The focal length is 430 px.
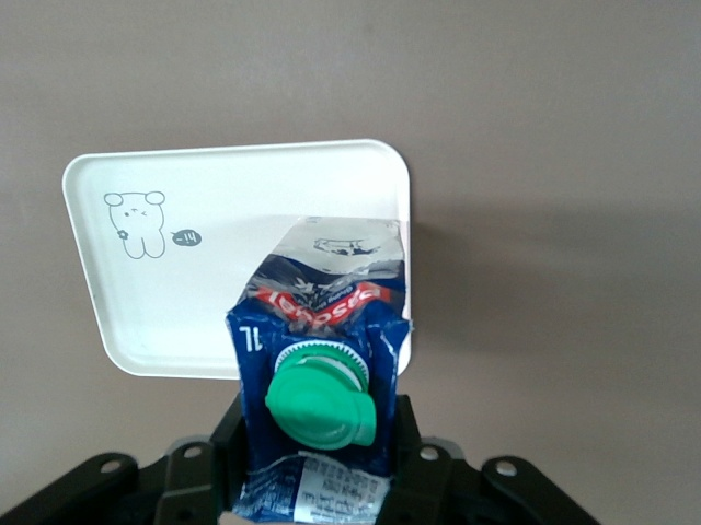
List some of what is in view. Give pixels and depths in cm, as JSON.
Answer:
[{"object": "milk", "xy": [317, 316], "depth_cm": 12.7}]

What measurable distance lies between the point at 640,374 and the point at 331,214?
1.010ft

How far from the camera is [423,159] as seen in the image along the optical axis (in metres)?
0.341

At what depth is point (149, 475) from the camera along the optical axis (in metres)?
0.112

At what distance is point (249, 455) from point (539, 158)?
0.302 m

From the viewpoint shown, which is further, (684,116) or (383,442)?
(684,116)

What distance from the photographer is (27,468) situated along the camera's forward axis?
503 mm

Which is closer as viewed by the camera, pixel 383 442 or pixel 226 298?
pixel 383 442

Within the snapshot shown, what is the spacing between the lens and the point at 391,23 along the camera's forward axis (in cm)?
31.4

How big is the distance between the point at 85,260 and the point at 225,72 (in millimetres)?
220

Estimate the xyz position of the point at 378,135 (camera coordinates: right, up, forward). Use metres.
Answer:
(0.020, 0.104, 0.339)

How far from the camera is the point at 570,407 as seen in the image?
15.41 inches

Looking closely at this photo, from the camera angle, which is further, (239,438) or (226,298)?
(226,298)

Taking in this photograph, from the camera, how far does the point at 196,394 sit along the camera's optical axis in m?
0.439

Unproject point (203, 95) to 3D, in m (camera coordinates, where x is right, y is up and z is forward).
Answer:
(-0.123, 0.139, 0.347)

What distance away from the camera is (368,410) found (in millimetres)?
116

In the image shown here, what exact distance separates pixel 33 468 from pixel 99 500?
551 mm

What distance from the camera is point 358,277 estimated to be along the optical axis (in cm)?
14.3
